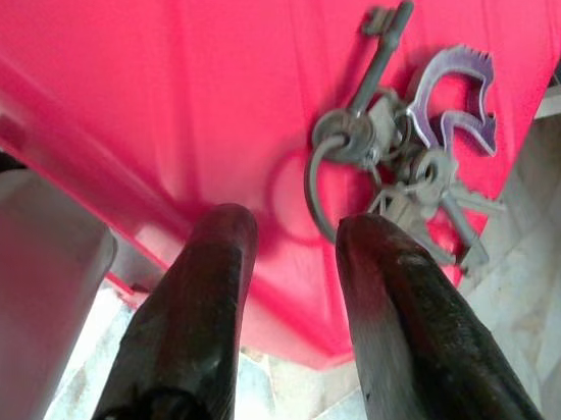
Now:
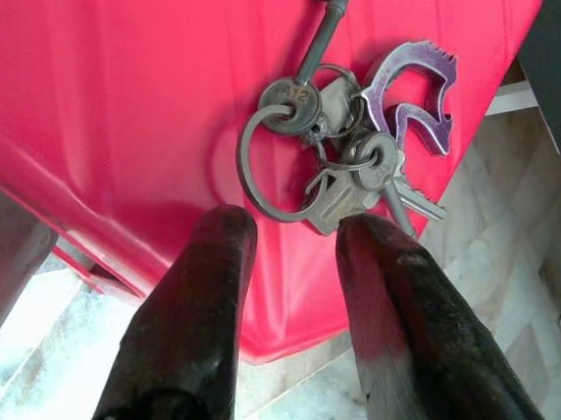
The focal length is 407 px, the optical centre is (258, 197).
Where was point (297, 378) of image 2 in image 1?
[336, 397]
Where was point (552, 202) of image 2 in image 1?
out of view
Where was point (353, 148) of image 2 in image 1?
moved
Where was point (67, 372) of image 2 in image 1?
hidden
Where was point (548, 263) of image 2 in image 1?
out of view
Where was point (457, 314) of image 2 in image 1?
on the gripper
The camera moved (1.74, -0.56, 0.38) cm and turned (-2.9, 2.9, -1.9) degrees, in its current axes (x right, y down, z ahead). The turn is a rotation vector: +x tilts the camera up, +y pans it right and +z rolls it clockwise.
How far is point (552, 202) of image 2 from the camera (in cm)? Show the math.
Match in image 1: out of view, so can't triangulate
Estimated depth ≈ 93.3 cm
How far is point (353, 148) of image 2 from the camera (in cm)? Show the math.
Match in image 1: it moved, so can't triangulate
Estimated depth ≈ 12.7 cm
